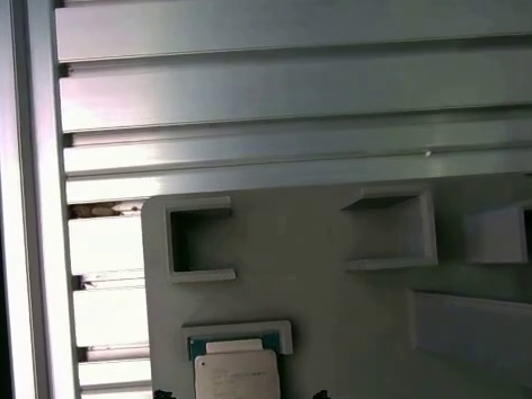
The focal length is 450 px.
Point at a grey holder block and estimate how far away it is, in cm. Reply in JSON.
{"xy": [392, 218], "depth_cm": 23.9}
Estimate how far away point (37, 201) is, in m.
0.249
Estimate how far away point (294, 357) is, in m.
0.242
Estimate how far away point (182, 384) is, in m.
0.240
